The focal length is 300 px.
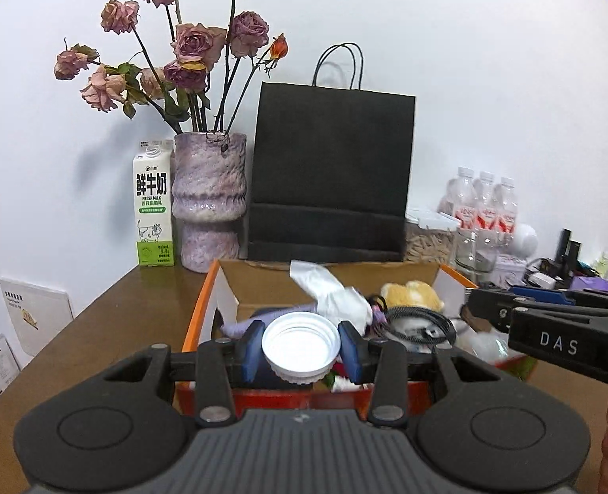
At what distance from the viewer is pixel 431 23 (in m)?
0.461

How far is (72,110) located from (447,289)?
90.1cm

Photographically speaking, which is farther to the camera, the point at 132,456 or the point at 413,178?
the point at 413,178

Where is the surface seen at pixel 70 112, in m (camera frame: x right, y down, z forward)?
(-0.589, -0.345, 0.512)

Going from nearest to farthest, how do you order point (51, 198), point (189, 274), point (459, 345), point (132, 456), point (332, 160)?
1. point (132, 456)
2. point (459, 345)
3. point (332, 160)
4. point (189, 274)
5. point (51, 198)

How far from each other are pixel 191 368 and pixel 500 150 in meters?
0.724

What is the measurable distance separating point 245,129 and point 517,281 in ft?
2.074

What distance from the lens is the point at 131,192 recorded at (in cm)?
57.8

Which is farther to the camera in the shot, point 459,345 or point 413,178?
point 413,178

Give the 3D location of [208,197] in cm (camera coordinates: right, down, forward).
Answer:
(-15.5, -8.0, 45.7)

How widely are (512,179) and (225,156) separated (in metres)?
0.608

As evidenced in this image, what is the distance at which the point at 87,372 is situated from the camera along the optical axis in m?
0.232

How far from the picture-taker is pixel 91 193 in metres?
0.576

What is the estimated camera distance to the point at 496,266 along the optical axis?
48.6 centimetres

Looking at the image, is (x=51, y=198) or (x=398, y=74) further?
(x=51, y=198)

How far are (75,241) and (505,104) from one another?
112.6 cm

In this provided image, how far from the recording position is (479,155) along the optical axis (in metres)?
0.554

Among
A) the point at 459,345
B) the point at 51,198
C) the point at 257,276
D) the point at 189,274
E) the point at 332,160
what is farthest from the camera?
the point at 51,198

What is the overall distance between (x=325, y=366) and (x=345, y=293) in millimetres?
102

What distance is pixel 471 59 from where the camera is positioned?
484 millimetres

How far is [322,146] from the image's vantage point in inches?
17.88

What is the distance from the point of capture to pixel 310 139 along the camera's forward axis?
0.452 m

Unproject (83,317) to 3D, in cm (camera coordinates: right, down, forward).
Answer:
(-31.1, 9.7, 32.2)
